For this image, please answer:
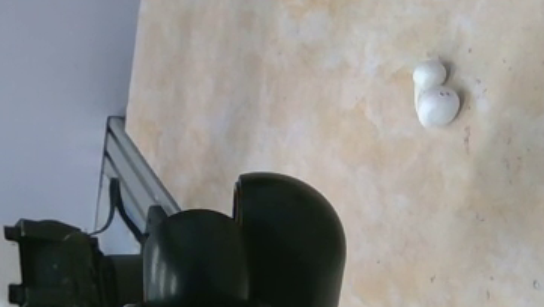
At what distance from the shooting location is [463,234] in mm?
265

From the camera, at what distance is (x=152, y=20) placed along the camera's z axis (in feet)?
2.091

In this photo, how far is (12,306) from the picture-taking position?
0.409 meters

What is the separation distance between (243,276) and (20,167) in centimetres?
67.7

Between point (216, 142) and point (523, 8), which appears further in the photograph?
point (216, 142)

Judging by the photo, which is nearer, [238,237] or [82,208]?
[238,237]

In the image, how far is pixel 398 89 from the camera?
30.6 cm

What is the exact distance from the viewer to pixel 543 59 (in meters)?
0.238

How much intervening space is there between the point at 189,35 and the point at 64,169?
0.307 meters

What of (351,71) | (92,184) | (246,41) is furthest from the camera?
(92,184)

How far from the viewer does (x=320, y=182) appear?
0.361m

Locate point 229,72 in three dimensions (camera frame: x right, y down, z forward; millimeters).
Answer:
(-31, -56, 472)

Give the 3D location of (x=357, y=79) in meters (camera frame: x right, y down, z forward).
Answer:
(0.042, -0.036, 0.335)

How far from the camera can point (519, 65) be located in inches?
9.72

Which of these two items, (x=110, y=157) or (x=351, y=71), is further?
(x=110, y=157)

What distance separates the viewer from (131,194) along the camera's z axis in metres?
0.673

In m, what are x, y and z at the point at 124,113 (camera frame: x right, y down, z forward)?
(-0.177, -0.047, 0.775)

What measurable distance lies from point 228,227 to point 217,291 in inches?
0.53

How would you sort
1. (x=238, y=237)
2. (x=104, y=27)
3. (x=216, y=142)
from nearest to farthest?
(x=238, y=237) < (x=216, y=142) < (x=104, y=27)

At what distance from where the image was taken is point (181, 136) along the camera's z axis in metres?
0.556

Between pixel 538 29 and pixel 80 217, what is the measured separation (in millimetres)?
662

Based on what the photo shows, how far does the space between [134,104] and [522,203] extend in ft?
1.647

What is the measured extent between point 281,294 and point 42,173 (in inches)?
26.68
